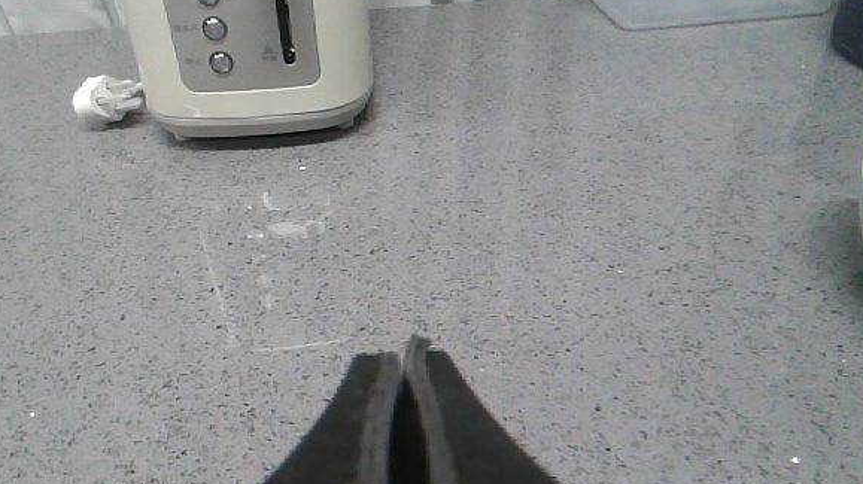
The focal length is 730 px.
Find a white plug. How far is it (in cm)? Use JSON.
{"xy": [105, 100], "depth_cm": 49.6}
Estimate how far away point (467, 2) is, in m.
0.70
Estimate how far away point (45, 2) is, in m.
0.66
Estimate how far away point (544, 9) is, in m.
0.67
